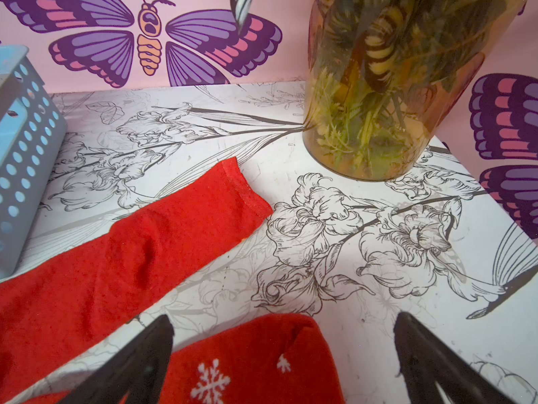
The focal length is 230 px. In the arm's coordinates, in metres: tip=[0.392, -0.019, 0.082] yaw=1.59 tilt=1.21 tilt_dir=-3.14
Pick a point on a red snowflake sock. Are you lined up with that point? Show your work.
Red snowflake sock: pixel (267, 361)
Spot straight below the gripper: (280, 359)
Error right in the picture ≈ -0.009 m
Error up in the picture ≈ 0.000 m
Picture right, in the arm's axes = (cos(yaw), sin(yaw)) = (cos(1.59), sin(1.59)) = (-0.019, 1.000)
Picture up, in the arm's axes = (-sin(yaw), cos(yaw)) = (-1.000, -0.019)
Move = error right × picture right + error up × picture up = -0.009 × (-0.019, 1.000) + 0.000 × (-1.000, -0.019) = (0.000, -0.009) m
Goal = tip + move = (0.392, -0.019) + (0.000, -0.009) = (0.392, -0.028) m
Length of the move = √(0.000² + (-0.009)²) = 0.009 m
Lined up (within 0.02 m)? 0.009 < 0.02, so yes
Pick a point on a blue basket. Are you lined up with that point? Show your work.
Blue basket: pixel (16, 125)
Spot straight below the gripper: (280, 359)
Error right in the picture ≈ -0.231 m
Error up in the picture ≈ 0.146 m
Picture right, in the arm's axes = (cos(yaw), sin(yaw)) = (cos(1.59), sin(1.59)) = (-0.019, 1.000)
Picture up, in the arm's axes = (-sin(yaw), cos(yaw)) = (-1.000, -0.019)
Move = error right × picture right + error up × picture up = -0.231 × (-0.019, 1.000) + 0.146 × (-1.000, -0.019) = (-0.142, -0.234) m
Goal = tip + move = (0.392, -0.019) + (-0.142, -0.234) = (0.250, -0.253) m
Length of the move = √((-0.142)² + (-0.234)²) = 0.274 m
Lined up (within 0.02 m)? 0.274 ≥ 0.02, so no
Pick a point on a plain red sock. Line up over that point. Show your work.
Plain red sock: pixel (36, 320)
Spot straight below the gripper: (280, 359)
Error right in the picture ≈ -0.164 m
Error up in the picture ≈ 0.018 m
Picture right, in the arm's axes = (cos(yaw), sin(yaw)) = (cos(1.59), sin(1.59)) = (-0.019, 1.000)
Picture up, in the arm's axes = (-sin(yaw), cos(yaw)) = (-1.000, -0.019)
Move = error right × picture right + error up × picture up = -0.164 × (-0.019, 1.000) + 0.018 × (-1.000, -0.019) = (-0.015, -0.164) m
Goal = tip + move = (0.392, -0.019) + (-0.015, -0.164) = (0.377, -0.183) m
Length of the move = √((-0.015)² + (-0.164)²) = 0.165 m
Already lined up (within 0.02 m)? 0.165 ≥ 0.02, so no
